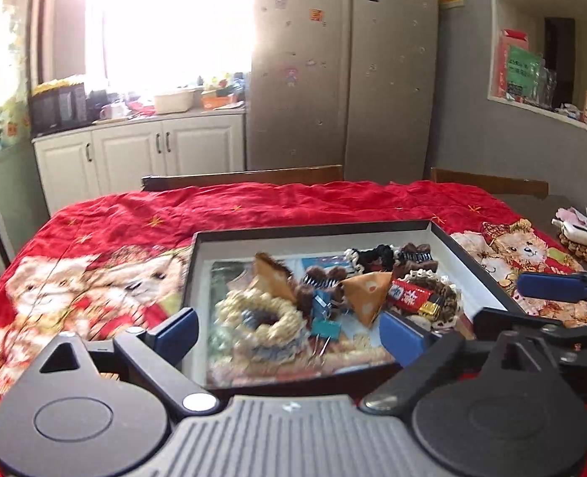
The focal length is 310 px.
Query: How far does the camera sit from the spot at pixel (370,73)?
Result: 1262 mm from the camera.
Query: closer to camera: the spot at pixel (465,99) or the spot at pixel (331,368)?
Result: The spot at pixel (331,368), I think.
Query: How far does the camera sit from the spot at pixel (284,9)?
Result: The camera is 1061 mm from the spot at pixel (284,9).
